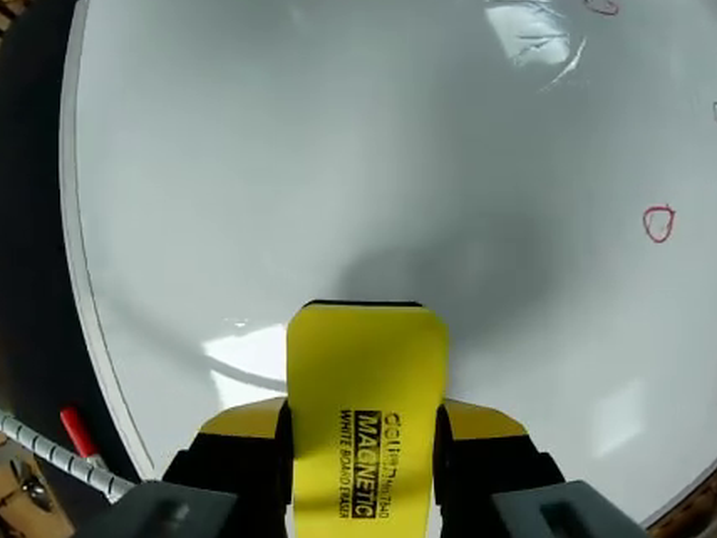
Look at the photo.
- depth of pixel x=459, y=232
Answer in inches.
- Depth: 6.3 in.
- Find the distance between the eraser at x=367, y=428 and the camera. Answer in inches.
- 3.7 in.
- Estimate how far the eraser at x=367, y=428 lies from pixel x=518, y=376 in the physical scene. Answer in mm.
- I get 105 mm.
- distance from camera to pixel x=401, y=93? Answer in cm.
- Somewhere near 15.8 cm.
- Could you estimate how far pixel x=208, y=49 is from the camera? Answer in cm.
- About 15.8 cm from the camera.
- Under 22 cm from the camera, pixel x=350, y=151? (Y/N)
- Y
